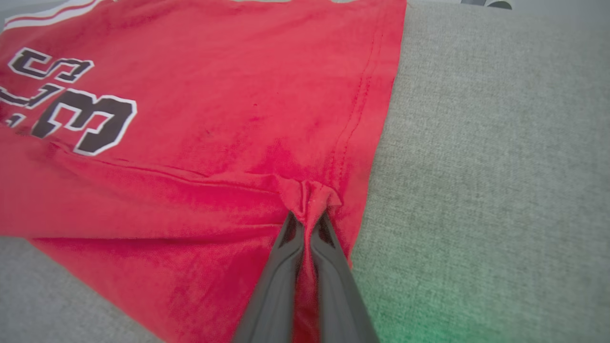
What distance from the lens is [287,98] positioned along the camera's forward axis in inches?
5.45

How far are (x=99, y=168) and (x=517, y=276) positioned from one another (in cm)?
20.9

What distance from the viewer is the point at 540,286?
0.08 metres

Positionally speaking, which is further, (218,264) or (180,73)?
(180,73)

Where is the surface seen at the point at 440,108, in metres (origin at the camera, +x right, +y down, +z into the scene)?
(0.074, -0.035, 0.126)

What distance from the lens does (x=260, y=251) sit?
0.335 feet

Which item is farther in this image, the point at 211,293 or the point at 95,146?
the point at 95,146

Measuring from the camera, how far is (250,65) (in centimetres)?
15.7

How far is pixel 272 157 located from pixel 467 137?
9.9 cm

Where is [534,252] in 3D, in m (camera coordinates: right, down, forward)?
(0.090, 0.031, 0.087)

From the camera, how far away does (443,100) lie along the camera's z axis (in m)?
0.13

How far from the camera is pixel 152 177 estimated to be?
12.5 centimetres

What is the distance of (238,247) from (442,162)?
0.10 meters

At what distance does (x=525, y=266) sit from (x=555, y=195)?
3.7 centimetres

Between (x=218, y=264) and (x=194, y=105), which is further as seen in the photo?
(x=194, y=105)

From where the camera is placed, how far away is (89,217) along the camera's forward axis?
11.9cm

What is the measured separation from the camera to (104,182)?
130mm

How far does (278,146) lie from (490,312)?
0.11 meters

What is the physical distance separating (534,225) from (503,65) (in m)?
0.10

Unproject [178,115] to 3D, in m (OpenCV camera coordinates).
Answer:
(-0.078, -0.036, 0.145)

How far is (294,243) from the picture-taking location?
0.08 meters
